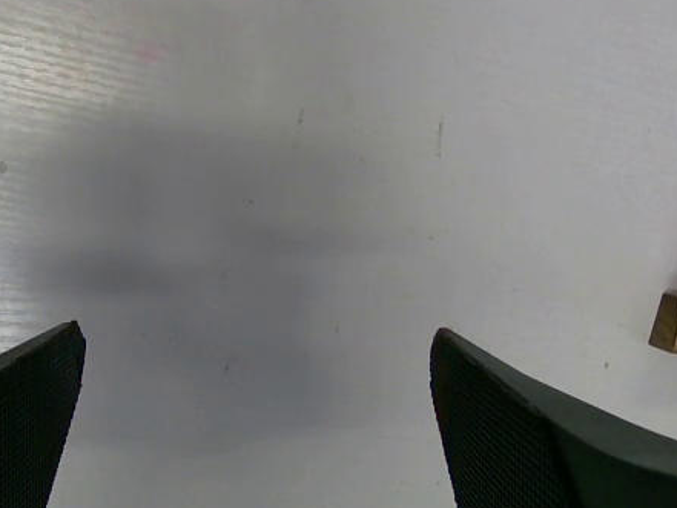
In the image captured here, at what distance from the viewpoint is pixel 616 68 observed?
11.58 inches

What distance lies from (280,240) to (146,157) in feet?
0.205

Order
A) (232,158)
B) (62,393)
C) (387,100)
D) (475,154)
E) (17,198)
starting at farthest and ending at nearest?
(475,154), (387,100), (232,158), (17,198), (62,393)

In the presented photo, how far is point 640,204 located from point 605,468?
0.279 metres

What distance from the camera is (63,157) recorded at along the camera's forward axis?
207 mm

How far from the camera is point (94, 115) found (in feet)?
0.684

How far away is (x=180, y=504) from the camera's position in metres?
0.251

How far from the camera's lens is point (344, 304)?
10.34 inches

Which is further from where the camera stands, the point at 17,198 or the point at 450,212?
the point at 450,212

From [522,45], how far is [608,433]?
0.732ft

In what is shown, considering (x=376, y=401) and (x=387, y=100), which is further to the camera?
(x=376, y=401)

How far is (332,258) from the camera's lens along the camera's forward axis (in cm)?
25.6

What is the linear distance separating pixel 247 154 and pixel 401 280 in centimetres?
8.9

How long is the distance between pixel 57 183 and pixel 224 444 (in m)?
0.128

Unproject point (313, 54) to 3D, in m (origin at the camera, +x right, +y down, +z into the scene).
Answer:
(-0.010, -0.078, 0.236)

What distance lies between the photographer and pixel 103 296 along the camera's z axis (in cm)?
22.2

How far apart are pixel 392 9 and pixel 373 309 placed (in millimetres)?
125

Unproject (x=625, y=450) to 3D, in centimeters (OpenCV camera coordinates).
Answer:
(3.5, 2.4, 7.7)

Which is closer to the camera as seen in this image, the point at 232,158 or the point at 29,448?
the point at 29,448

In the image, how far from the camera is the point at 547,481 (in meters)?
0.085

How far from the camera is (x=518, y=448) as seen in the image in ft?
0.311

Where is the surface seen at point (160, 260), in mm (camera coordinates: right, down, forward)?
(-69, 2, 228)

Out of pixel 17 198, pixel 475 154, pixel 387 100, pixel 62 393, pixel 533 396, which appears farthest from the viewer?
pixel 475 154
